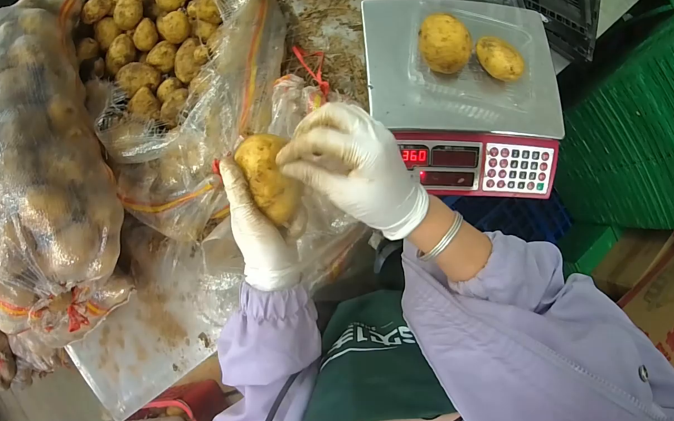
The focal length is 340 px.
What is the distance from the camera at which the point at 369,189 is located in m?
0.25

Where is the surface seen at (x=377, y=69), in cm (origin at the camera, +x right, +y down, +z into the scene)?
(5.9, -20.1, 45.7)

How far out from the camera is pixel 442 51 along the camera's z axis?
1.294ft

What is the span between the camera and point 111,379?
64.8 centimetres

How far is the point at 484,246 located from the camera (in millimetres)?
295

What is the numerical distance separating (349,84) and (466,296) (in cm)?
40.5

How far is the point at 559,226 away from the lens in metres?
1.16

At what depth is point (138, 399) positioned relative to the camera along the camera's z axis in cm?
63.3

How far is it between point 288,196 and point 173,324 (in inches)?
19.79

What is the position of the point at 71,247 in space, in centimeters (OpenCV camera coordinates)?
(-31.5, 3.5, 31.6)

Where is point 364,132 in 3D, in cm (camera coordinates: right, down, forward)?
(2.0, -5.7, 24.6)

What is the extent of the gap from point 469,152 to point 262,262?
13.98 inches

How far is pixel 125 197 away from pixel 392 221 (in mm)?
445

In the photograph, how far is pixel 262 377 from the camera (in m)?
0.27

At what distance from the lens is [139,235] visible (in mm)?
620

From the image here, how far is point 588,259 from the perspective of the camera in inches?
34.54

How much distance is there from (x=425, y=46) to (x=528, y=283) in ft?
1.03

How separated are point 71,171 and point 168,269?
0.32 metres
